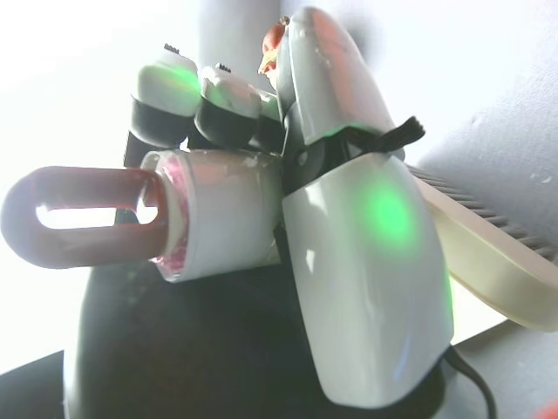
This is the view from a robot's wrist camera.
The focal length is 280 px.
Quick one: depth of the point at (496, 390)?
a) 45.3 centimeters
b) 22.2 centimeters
b) 22.2 centimeters
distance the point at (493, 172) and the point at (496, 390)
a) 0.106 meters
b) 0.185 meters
b) 0.185 meters
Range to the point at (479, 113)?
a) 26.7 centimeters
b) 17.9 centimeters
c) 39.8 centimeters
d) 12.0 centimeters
b) 17.9 centimeters
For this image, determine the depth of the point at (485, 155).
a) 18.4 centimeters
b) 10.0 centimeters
a) 18.4 centimeters
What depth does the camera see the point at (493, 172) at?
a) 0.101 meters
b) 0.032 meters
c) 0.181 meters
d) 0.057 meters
c) 0.181 meters
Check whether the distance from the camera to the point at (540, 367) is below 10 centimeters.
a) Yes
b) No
b) No
